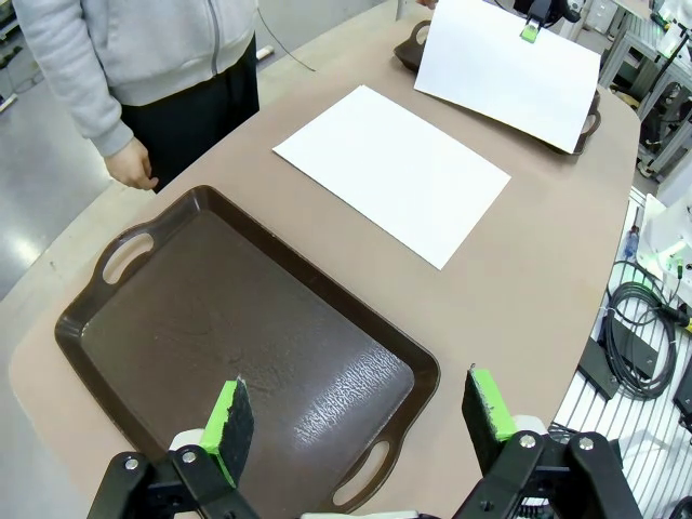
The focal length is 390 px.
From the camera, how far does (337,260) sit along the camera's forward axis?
478mm

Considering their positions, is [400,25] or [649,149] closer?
[400,25]

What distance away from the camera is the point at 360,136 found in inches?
22.57

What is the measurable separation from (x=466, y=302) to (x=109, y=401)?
0.441 meters

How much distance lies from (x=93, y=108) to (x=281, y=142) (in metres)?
0.309

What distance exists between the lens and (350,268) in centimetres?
47.4

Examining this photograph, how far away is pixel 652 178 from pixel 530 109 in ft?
6.379

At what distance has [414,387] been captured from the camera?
40.7 centimetres

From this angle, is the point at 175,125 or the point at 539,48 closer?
the point at 539,48

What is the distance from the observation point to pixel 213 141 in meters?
0.754

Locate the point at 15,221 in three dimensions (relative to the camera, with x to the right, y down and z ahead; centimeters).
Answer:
(-172.9, -22.1, 152.2)

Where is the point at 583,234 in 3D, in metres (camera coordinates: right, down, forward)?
(0.368, -0.045, 0.521)

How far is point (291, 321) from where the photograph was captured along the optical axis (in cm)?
43.7

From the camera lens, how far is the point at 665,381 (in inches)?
21.31

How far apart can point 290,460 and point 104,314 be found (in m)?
0.289

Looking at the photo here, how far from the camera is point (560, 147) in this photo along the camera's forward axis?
56.7cm

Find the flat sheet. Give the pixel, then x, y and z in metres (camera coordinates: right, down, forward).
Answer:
(391, 172), at (0.069, -0.129, 0.545)
